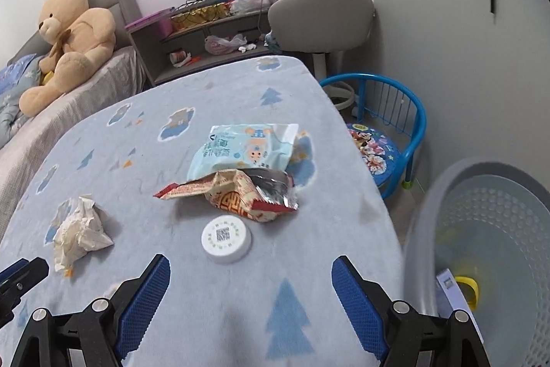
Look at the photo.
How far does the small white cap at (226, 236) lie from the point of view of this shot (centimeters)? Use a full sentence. Measured from the camera, the small white cap at (226, 236) is 18.0 cm away.
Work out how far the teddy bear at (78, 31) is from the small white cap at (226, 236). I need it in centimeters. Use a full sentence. As the crow flies, the teddy bear at (78, 31) to the small white cap at (226, 236) is 157.1 cm.
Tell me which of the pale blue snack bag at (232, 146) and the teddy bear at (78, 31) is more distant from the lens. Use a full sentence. Between the pale blue snack bag at (232, 146) and the teddy bear at (78, 31), the more distant from the lens is the teddy bear.
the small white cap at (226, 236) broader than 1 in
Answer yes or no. yes
